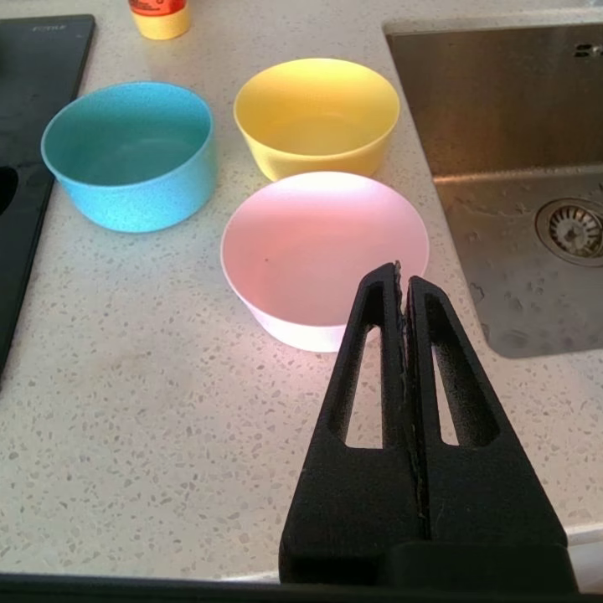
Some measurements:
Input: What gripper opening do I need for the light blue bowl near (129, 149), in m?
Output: 0.112 m.
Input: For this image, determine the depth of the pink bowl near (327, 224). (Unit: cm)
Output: 37.1 cm.
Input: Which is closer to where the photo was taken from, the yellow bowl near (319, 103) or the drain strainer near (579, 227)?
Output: The yellow bowl.
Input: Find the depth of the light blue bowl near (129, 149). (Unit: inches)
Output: 16.6 in.
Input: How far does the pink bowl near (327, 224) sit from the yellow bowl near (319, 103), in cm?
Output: 13.9 cm.
